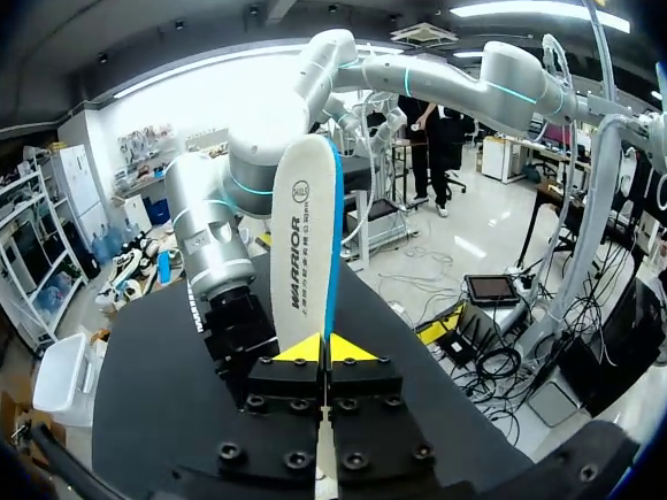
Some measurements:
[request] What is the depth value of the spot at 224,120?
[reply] approximately 3.680 meters
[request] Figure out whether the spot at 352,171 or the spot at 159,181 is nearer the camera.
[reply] the spot at 352,171
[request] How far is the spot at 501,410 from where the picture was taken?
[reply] approximately 0.670 meters
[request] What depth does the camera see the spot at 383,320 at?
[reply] approximately 0.427 meters
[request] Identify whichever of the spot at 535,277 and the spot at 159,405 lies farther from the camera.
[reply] the spot at 535,277
